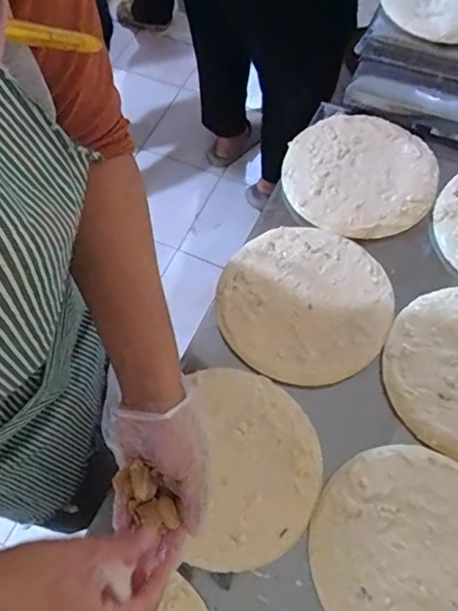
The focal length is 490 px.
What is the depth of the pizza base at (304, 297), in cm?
60.1
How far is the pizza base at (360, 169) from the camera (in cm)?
67.2
